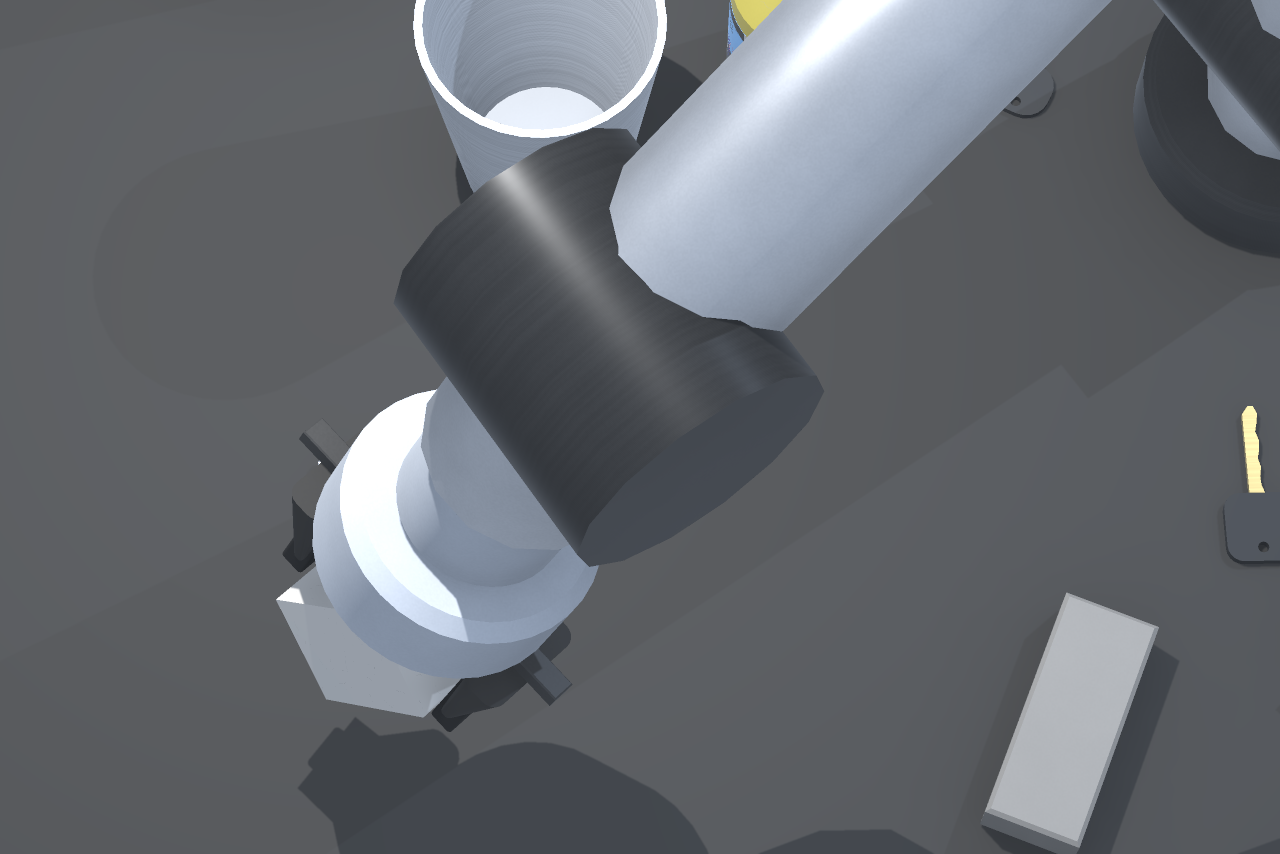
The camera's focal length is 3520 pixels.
(1) the depth at the spot at (824, 27)? Tell me briefly.
Solution: Maybe 918 mm.
(2) Tell me the distance from the viewpoint to the key at (1252, 508). Tell me briefly.
Solution: Looks like 1262 mm.
(3) Is the spot at (515, 90) nearer the camera than the spot at (369, 478), or is it the reverse? Tell me briefly.
Solution: The spot at (369, 478) sits closer.
